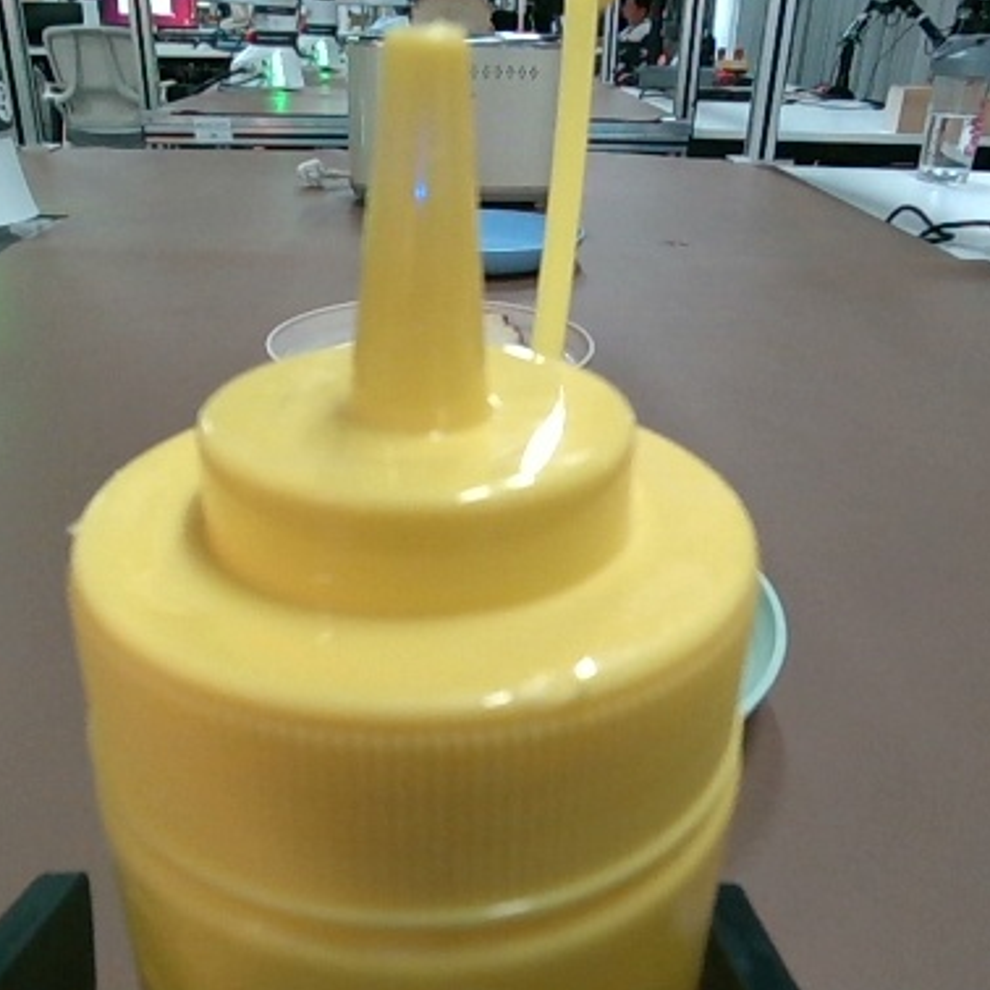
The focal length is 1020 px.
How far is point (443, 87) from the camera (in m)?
0.078
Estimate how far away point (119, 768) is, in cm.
8.1
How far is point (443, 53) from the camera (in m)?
0.077
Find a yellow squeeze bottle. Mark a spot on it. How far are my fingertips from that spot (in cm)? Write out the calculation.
Where the fingertips would meet: pixel (401, 905), depth ~ 16.4 cm
Yellow squeeze bottle: pixel (412, 616), depth ~ 7.6 cm
Ahead = object depth - fingertip depth = 7.6 - 16.4 = -8.8 cm
Right of the fingertips ~ 0.7 cm
Down from the fingertips ~ -5.4 cm
Distance = sqrt(ahead**2 + right**2 + down**2) = sqrt((-8.8)**2 + 0.7**2 + (-5.4)**2) = 10.3 cm
